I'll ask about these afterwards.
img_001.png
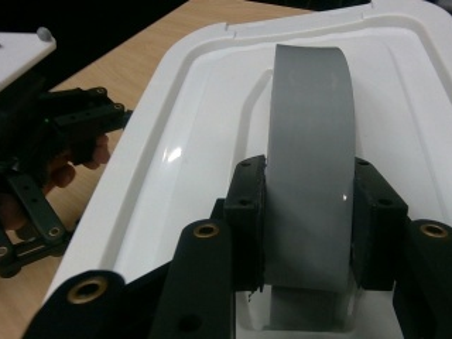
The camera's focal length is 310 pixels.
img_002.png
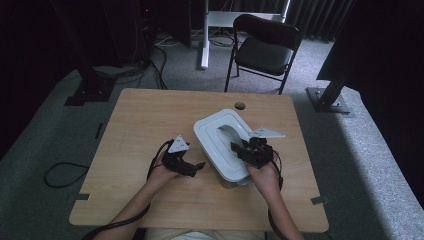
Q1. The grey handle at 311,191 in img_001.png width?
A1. 1.0 in.

